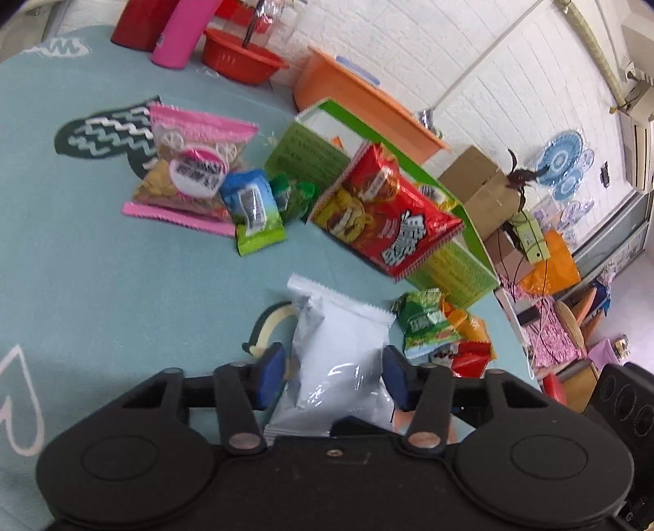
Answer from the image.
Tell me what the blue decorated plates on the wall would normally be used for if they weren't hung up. Serving or eating food
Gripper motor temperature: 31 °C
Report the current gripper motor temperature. 31 °C
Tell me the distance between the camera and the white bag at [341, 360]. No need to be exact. approximately 15 centimeters
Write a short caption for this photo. Snack packets on a blue-green tablecloth
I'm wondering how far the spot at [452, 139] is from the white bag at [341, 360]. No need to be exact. approximately 89 centimeters
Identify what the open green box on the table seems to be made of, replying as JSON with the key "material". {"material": "cardboard"}
